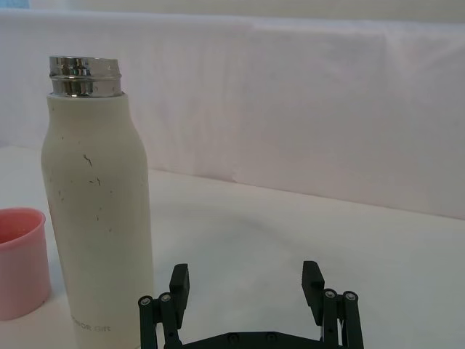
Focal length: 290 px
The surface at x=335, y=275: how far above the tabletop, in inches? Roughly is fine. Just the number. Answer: 0
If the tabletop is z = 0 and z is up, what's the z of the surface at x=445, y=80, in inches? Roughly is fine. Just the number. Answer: 9
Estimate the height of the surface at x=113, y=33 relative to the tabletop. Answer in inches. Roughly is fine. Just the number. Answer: 10
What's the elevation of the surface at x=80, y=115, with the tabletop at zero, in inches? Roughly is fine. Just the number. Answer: 8
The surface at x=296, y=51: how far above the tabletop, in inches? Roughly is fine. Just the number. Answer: 10
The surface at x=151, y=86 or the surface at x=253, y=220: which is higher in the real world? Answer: surface at x=151, y=86
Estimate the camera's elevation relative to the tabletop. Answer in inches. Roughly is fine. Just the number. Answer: 9
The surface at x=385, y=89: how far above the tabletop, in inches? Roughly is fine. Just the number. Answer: 8
